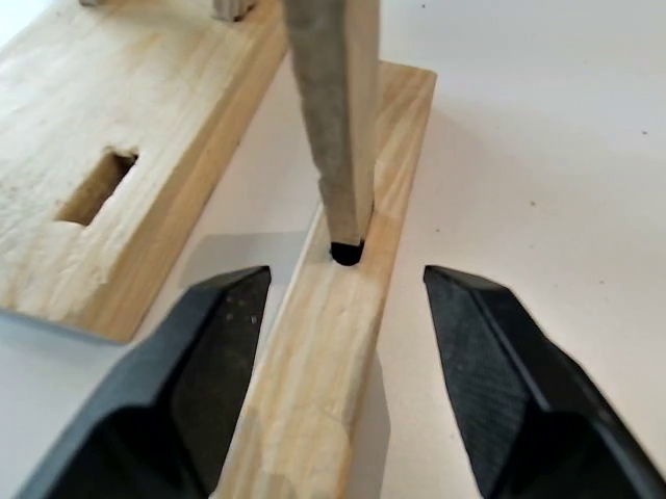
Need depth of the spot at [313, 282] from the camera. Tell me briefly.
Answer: Maybe 3.9 in.
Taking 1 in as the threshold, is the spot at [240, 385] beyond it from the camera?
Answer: yes
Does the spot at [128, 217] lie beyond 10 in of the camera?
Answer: no
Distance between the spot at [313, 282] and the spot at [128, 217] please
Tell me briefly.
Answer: 2.9 in
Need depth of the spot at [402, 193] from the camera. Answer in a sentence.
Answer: Its depth is about 4.9 in.
